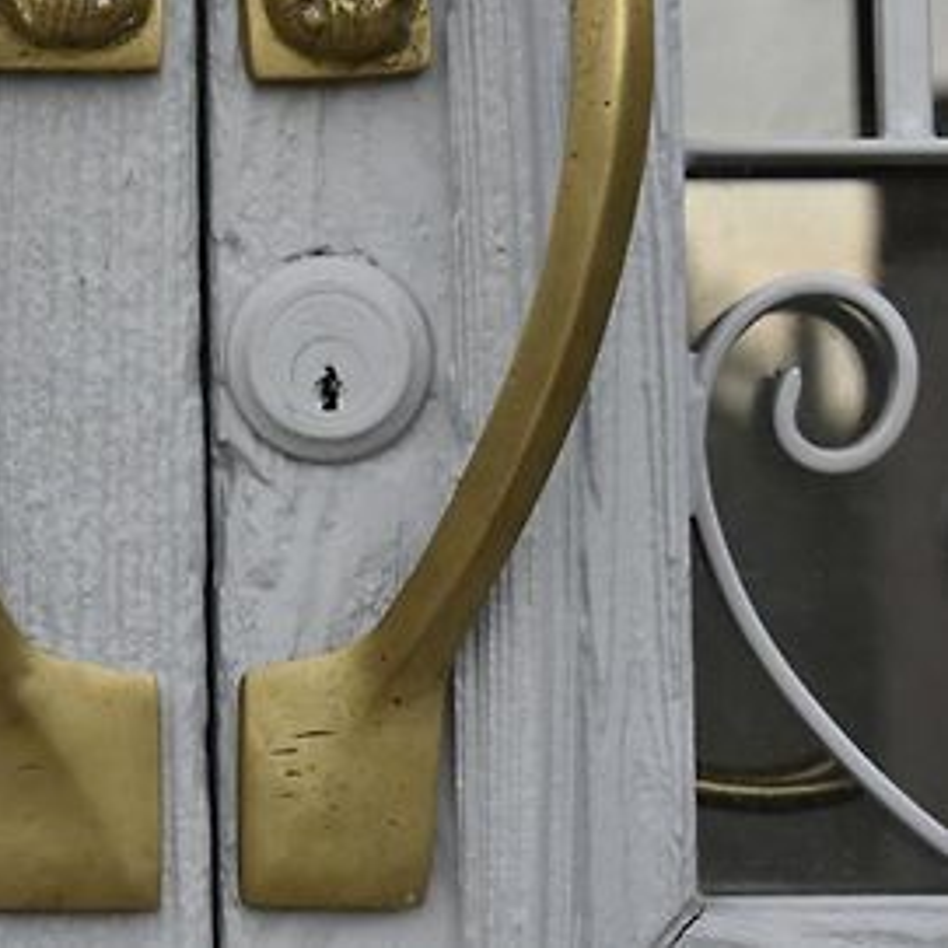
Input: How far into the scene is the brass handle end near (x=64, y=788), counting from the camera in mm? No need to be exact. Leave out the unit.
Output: 842
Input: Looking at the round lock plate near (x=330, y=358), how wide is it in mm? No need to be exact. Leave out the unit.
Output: 41
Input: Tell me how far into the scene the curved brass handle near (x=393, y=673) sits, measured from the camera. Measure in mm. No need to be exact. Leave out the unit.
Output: 838
